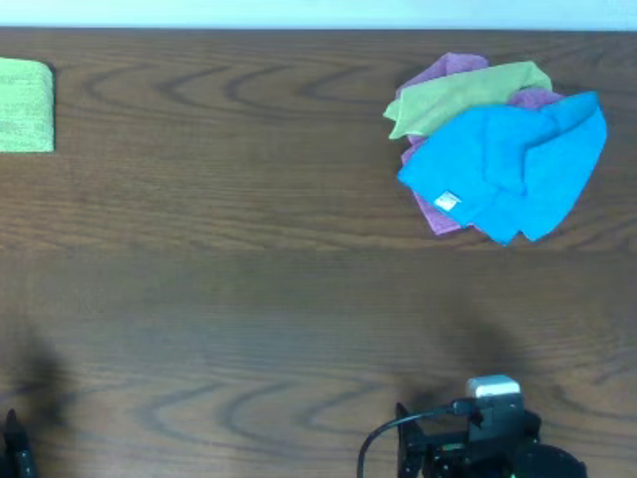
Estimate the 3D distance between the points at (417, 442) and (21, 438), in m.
0.387
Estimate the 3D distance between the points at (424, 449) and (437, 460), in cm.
2.2
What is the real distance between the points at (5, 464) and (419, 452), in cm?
40.2
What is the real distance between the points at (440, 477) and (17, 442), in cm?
41.7
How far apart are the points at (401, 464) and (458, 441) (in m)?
0.062
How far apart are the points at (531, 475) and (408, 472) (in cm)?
16.1
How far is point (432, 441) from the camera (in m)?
0.719
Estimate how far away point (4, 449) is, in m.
0.713
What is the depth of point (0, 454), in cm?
70.7
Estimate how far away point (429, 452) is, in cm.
71.9
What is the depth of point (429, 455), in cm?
71.9
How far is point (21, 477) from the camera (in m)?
0.750
